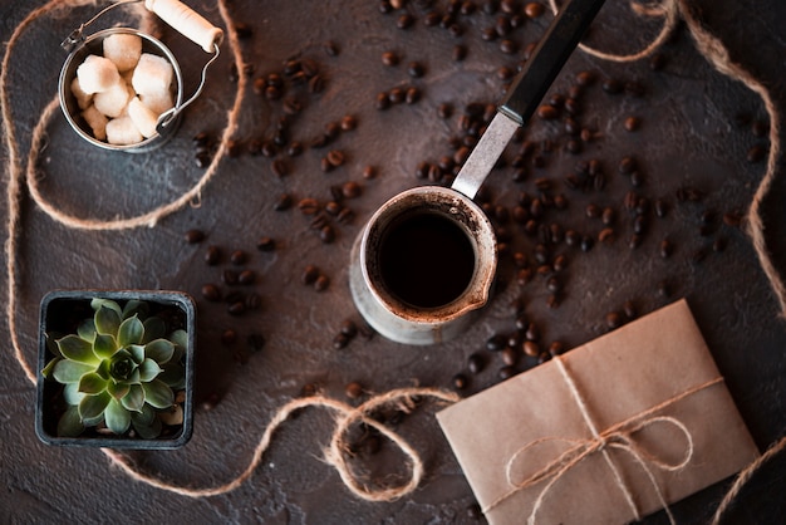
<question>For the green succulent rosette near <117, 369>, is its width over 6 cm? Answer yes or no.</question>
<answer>Yes.</answer>
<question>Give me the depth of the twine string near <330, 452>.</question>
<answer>It's about 62.9 cm away.</answer>
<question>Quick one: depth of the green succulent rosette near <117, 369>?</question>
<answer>The green succulent rosette near <117, 369> sits about 56.8 cm away.</answer>
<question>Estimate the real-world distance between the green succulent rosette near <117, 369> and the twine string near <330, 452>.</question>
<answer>roughly 12.8 cm</answer>
